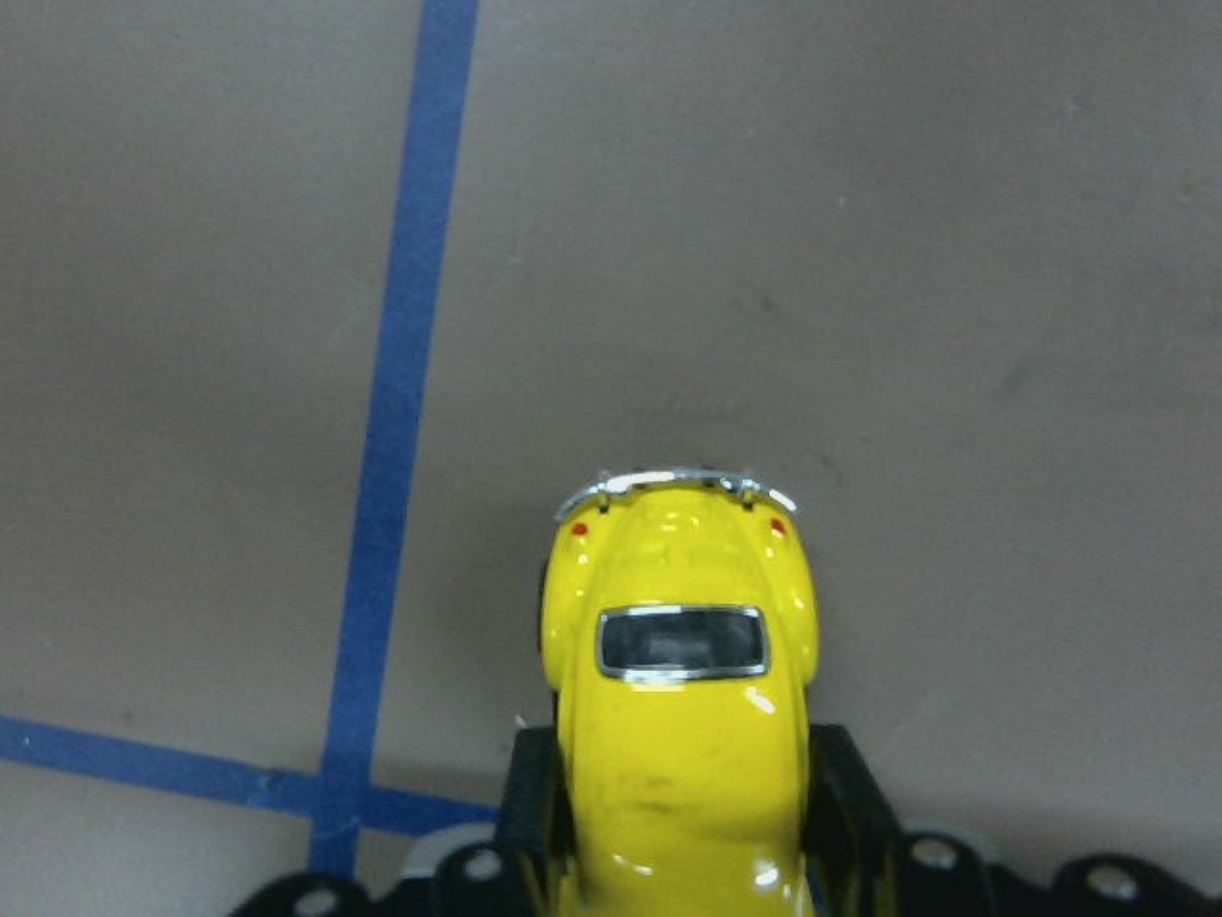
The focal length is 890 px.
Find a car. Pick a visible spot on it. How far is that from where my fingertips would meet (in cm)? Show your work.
Where the fingertips would meet: at (680, 778), depth ~ 16.0 cm
Car: at (676, 612), depth ~ 13.4 cm
Ahead = object depth - fingertip depth = 13.4 - 16.0 = -2.6 cm
Right of the fingertips ~ -0.2 cm
Down from the fingertips ~ -3.4 cm
Distance = sqrt(ahead**2 + right**2 + down**2) = sqrt((-2.6)**2 + (-0.2)**2 + (-3.4)**2) = 4.3 cm
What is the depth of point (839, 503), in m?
0.171
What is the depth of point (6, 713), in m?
0.184
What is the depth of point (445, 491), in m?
0.173
